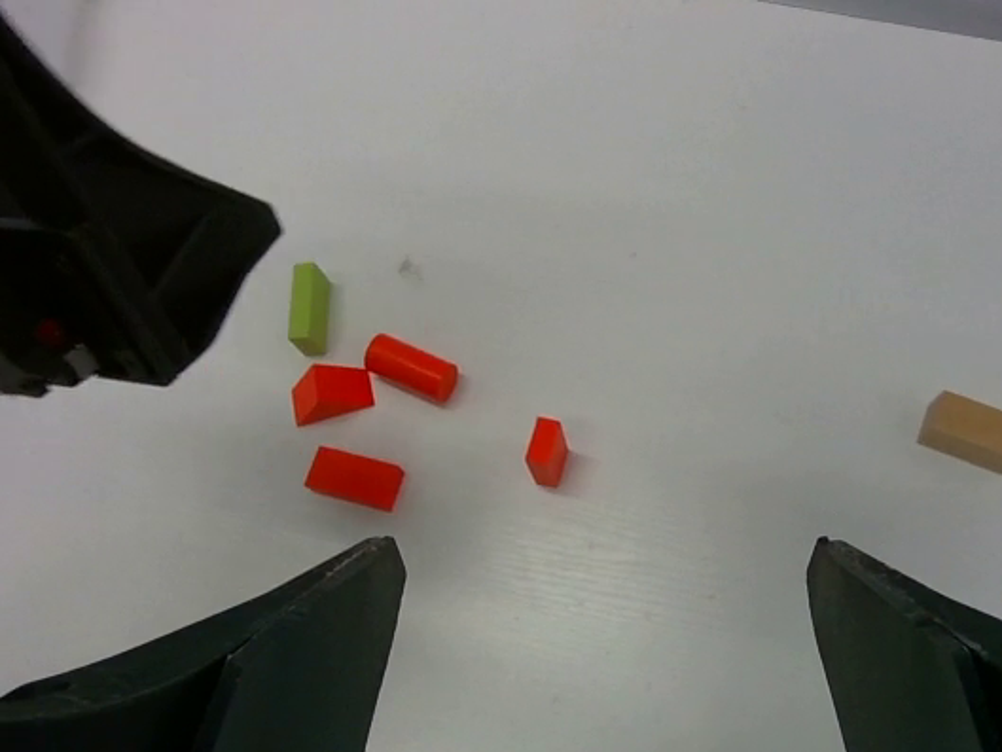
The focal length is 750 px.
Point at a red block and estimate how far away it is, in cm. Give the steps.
Pixel: (343, 474)
Endpoints: (312, 466), (399, 490)
Span in pixels = sqrt((399 - 312)^2 + (490 - 466)^2) = 90 px
Physical span ≈ 5.2 cm
Distance from the camera = focal length * physical span / span in pixels = 750 * 5.2 / 90 = 43.3 cm
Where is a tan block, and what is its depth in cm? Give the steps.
Pixel: (970, 430)
Endpoints: (966, 461), (986, 406)
Span in pixels = sqrt((986 - 966)^2 + (461 - 406)^2) = 59 px
Physical span ≈ 3.1 cm
Distance from the camera = focal length * physical span / span in pixels = 750 * 3.1 / 59 = 39.4 cm
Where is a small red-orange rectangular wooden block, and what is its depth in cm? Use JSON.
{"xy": [550, 449], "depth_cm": 38.2}
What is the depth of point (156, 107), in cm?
51.3
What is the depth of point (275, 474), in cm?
43.2
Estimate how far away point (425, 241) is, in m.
0.471
